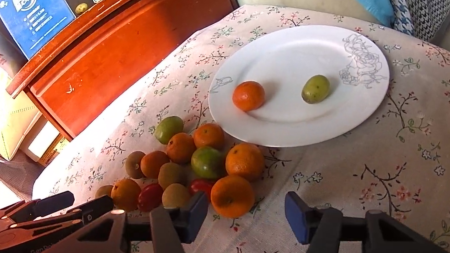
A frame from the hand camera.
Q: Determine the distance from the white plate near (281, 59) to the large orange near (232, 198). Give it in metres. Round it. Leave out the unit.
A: 0.19
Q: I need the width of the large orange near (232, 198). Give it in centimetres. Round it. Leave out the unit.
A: 3
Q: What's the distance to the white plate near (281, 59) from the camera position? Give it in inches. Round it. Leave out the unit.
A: 11
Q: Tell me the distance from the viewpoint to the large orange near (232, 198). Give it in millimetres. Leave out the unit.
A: 170
